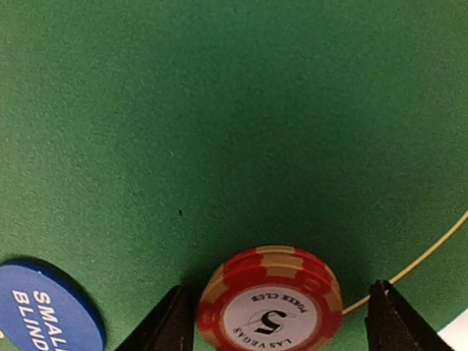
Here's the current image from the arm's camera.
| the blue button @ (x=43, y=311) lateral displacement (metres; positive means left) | 0.079 |
